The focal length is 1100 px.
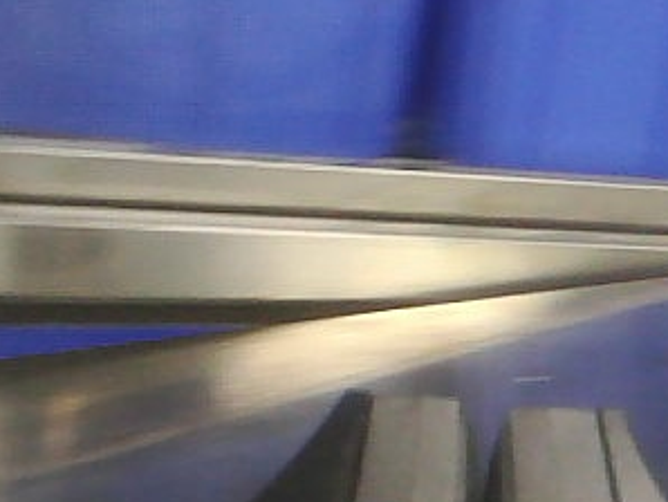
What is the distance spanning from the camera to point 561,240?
0.648 m

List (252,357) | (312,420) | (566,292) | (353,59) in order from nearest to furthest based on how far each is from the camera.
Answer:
(312,420) < (252,357) < (566,292) < (353,59)

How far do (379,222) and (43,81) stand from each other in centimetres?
22.0

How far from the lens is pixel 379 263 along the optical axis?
61.7 cm

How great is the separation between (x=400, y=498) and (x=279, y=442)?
387 mm

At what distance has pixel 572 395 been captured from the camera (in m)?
0.517

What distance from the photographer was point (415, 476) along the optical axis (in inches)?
3.94

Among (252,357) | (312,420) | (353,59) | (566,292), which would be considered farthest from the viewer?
(353,59)

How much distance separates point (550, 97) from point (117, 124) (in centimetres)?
26.8

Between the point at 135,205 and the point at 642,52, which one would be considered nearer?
the point at 135,205

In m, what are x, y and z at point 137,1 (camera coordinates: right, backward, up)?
(-0.116, -0.679, 0.150)

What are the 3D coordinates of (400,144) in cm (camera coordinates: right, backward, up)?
(4.5, -76.2, 7.3)

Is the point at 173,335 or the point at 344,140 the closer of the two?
the point at 173,335

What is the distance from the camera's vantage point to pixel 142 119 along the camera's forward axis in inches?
27.69

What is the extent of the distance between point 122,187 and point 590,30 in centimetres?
29.6

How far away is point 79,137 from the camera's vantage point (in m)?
0.697

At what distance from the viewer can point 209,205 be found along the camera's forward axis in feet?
2.034

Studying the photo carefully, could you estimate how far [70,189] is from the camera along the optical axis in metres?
0.603

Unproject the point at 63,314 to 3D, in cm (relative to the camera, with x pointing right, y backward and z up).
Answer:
(-13.6, -58.8, -3.2)

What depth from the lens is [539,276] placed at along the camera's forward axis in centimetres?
64.7

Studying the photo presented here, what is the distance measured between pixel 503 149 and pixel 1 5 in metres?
0.307

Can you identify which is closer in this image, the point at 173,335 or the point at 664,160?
the point at 173,335

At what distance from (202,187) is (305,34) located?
0.490ft
